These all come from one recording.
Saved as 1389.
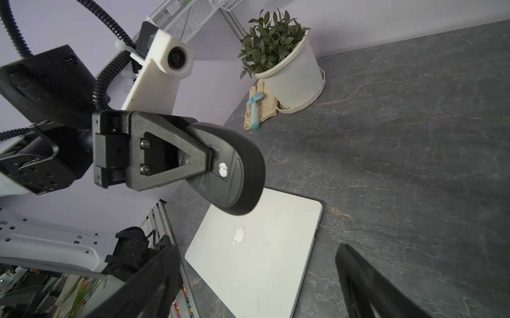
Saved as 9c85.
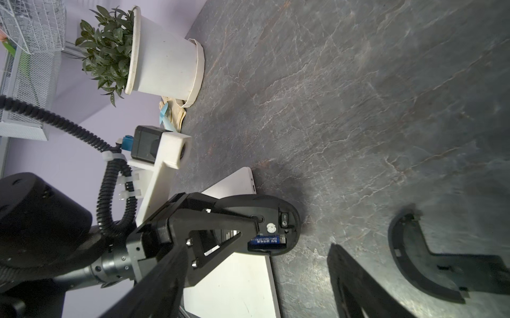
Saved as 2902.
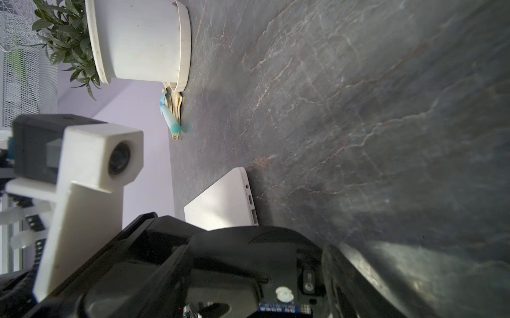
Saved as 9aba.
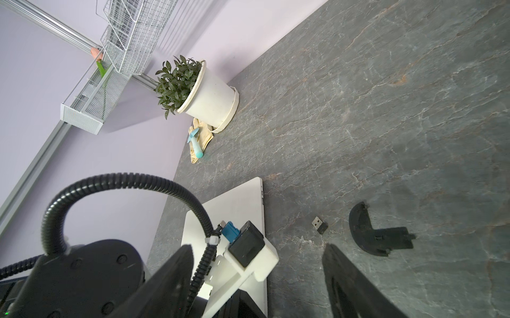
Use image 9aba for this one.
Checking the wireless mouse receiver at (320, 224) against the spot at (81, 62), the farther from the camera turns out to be the spot at (81, 62).
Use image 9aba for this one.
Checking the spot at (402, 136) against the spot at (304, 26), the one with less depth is the spot at (402, 136).
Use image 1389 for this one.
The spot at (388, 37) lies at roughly 44.0 centimetres from the camera.
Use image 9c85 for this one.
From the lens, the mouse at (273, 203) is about 17.6 centimetres away.
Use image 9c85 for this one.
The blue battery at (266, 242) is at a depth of 18.2 centimetres.
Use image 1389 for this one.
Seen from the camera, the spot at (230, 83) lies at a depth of 77.7 centimetres.
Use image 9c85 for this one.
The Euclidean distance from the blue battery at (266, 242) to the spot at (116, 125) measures 72.0 centimetres.
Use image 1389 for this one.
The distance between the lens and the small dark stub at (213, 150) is 13.4 centimetres.
